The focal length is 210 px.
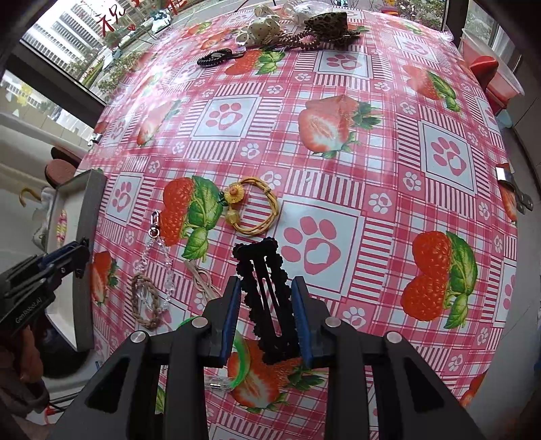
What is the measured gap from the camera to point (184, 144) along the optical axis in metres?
0.23

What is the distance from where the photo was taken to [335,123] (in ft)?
0.59

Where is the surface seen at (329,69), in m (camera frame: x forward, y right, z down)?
(0.199, 0.083, -0.209)

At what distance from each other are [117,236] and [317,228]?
253mm

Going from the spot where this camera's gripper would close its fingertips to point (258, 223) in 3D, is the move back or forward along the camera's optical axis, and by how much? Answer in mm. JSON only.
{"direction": "forward", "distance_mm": 54}

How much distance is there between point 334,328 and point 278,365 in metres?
0.11

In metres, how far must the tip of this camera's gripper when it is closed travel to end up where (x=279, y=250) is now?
0.05

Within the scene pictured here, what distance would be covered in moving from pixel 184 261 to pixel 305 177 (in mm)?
134

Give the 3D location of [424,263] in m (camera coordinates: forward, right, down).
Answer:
(0.137, 0.135, 0.026)

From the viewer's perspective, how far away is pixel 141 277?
0.644ft

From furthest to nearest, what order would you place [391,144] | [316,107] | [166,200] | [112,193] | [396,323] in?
[112,193] > [166,200] > [316,107] > [391,144] > [396,323]

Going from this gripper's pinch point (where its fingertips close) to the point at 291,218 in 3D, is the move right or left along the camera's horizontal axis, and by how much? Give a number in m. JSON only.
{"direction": "right", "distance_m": 0.022}

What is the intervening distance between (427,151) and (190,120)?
28.3 cm

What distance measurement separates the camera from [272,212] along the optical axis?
0.17 m

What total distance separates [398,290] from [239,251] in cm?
12.9

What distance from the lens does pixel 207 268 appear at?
18.7 cm

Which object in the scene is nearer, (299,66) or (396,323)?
(396,323)

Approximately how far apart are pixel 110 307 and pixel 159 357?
245 millimetres

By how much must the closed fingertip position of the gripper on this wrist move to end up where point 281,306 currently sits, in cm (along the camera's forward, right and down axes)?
(-0.9, 0.9, 0.8)

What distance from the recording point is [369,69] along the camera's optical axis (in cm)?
18.5

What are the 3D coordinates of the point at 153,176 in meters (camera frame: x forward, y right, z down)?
(0.233, -0.143, -0.071)

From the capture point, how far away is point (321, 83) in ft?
0.65

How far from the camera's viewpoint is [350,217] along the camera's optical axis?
0.16 meters

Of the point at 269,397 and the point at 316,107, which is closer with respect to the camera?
the point at 269,397

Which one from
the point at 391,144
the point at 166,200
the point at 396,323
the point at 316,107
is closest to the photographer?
the point at 396,323

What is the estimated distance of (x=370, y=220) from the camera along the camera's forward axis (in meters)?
0.16

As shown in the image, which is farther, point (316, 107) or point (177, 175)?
point (177, 175)
